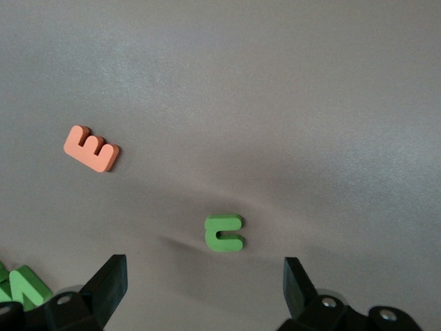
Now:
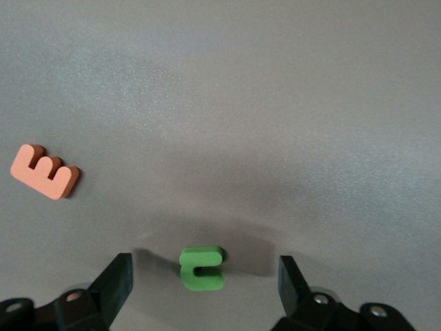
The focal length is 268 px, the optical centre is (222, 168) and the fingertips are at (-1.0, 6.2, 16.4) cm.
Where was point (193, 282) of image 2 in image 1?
[216, 244]
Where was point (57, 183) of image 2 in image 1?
[101, 158]
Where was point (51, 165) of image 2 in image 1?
[96, 143]
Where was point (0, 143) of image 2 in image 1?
[54, 125]
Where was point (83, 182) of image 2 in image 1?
[122, 158]
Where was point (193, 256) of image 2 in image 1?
[216, 222]
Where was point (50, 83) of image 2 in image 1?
[95, 73]
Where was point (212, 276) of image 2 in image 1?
[233, 239]
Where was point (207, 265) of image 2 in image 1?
[228, 229]
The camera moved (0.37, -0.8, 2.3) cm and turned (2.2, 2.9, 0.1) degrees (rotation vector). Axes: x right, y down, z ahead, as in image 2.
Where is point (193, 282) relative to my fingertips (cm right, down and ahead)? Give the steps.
In image 1: (216, 244)
Lens distortion: small
Corrected for the turn = (216, 244) rotated by (-2.2, -2.9, -0.1) degrees = (202, 255)
Disparity in y = 255 − 282 = -27 px
Pixels from centre = 255 − 168 = 87 px
Depth = (focal length × move down − pixels from centre × move ahead) / disparity = (268 × (-0.8) − 87 × 2.3) / (-27) = (-214.4 − 200.1) / (-27) = -414.5 / (-27) = 15.4 cm
Right of the camera = (x − centre x) × depth / focal length = (193 − 222) × 15.4 / 268 = -1.7 cm
Down from the camera = (y − centre y) × depth / focal length = (282 − 168) × 15.4 / 268 = 6.6 cm
From the fingertips = (right, down, depth) − fingertips = (-1.7, 6.6, 15.4) − (-1.0, 6.2, 16.4) = (-0.7, 0.4, -1.0) cm
Would closing now pinch that exact spot? yes
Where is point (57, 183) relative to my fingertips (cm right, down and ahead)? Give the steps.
In image 1: (101, 158)
Lens distortion: small
Corrected for the turn = (101, 158) rotated by (-2.2, -2.9, -0.1) degrees = (84, 168)
Disparity in x = 84 − 57 = 27 px
Pixels from centre = 84 − 222 = -138 px
Depth = (focal length × move right − pixels from centre × move ahead) / disparity = (268 × 0.37 − (-138) × 2.3) / 27 = (99.16 − (-317.4)) / 27 = 416.56 / 27 = 15.4 cm
Right of the camera = (x − centre x) × depth / focal length = (57 − 222) × 15.4 / 268 = -9.5 cm
Down from the camera = (y − centre y) × depth / focal length = (183 − 168) × 15.4 / 268 = 0.9 cm
From the fingertips = (right, down, depth) − fingertips = (-9.5, 0.9, 15.4) − (-1.0, 6.2, 16.4) = (-8.5, -5.3, -1.0) cm
Would closing now pinch that exact spot? no
